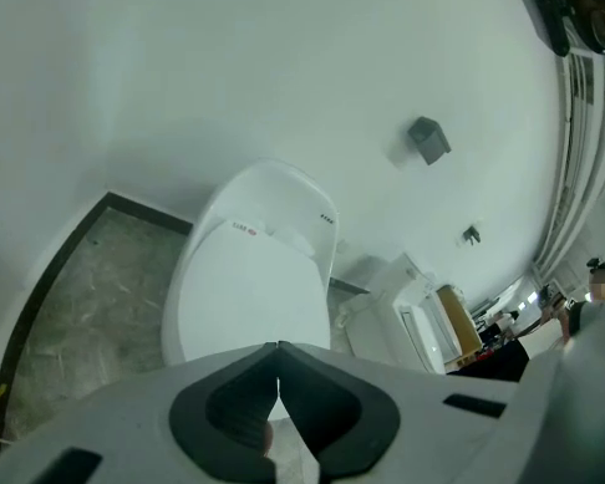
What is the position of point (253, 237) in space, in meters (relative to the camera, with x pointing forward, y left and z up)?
(0.461, 0.122, 0.013)

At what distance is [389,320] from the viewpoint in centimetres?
98.7

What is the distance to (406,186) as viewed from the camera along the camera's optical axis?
0.925m

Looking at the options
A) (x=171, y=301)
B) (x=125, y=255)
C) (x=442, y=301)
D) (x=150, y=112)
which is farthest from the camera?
(x=442, y=301)

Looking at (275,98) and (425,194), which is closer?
(275,98)

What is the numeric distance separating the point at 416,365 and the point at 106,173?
1700mm

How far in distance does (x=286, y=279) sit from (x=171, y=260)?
1.942 feet

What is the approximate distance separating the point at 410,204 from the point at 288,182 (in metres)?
0.827

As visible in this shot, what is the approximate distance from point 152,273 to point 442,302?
2.642m

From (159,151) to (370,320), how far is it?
1370 millimetres

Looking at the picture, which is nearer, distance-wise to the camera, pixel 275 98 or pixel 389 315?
pixel 275 98

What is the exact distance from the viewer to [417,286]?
104.6 centimetres

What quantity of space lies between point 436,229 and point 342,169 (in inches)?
35.22

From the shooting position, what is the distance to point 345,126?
2.212 feet

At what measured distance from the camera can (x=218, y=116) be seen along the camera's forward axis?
1.793 feet

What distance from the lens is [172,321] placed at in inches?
9.67

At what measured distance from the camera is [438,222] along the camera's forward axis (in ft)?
3.844

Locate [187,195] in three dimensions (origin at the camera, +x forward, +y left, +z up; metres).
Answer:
(0.713, 0.491, 0.207)

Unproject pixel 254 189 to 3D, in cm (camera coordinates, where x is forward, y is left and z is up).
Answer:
(47.9, 12.4, 14.0)

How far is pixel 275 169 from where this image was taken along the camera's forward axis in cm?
48.0

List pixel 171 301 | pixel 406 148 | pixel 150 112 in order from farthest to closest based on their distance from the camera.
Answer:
pixel 406 148
pixel 150 112
pixel 171 301

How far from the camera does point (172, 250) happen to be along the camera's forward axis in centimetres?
74.0
